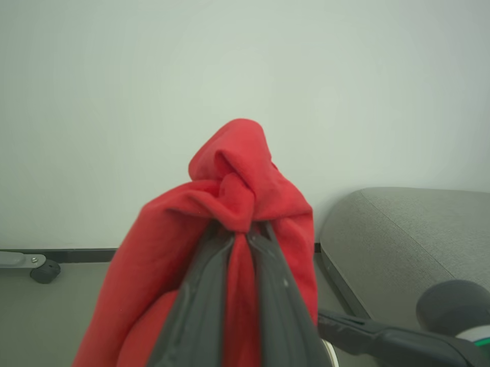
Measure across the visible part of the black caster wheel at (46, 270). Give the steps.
Actual size ≈ 6.6 cm
Endpoints: (35, 281), (56, 262)
Apparent size = √((56 - 35)² + (281 - 262)²) = 28 px
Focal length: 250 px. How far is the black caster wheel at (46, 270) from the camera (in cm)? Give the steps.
Distance from the camera = focal length × actual size / apparent size = 250 × 6.6 / 28 = 58.9 cm
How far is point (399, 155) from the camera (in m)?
0.76
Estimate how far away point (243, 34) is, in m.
0.49
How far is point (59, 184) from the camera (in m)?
0.57
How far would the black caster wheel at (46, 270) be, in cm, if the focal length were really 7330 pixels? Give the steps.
Distance from the camera = focal length × actual size / apparent size = 7330 × 6.6 / 28 = 1727.8 cm
